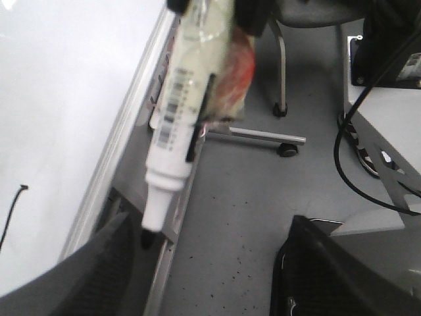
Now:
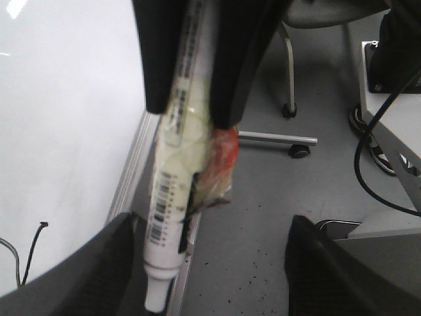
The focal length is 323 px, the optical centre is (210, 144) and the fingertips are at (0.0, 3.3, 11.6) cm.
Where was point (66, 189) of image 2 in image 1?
[48, 156]
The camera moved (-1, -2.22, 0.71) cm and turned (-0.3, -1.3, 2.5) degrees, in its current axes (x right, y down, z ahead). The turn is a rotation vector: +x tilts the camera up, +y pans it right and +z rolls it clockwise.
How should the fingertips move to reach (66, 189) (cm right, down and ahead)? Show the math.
Match in image 1: (48, 156)
Lens distortion: small
Without the rotation = (48, 156) rotated by (0.3, 1.3, -2.5) degrees = (58, 161)
Disparity in y = 161 − 189 = -28 px
Pixels from centre = 161 − 144 = 17 px
Depth = (focal length × move down − pixels from centre × move ahead) ÷ disparity = (323 × (-2.22) − 17 × 0.71) ÷ (-28) = (-717.06 − 12.07) ÷ (-28) = -729.13 ÷ (-28) = 26.0 cm
Right of the camera = (x − centre x) × depth ÷ focal length = (66 − 210) × 26.0 ÷ 323 = -11.6 cm
Down from the camera = (y − centre y) × depth ÷ focal length = (189 − 144) × 26.0 ÷ 323 = 3.6 cm
From the fingertips = (right, down, depth) − fingertips = (-11.6, 3.6, 26.0) − (0.0, 3.3, 11.6) = (-11.6, 0.3, 14.4) cm
Would the fingertips close on that exact spot? no
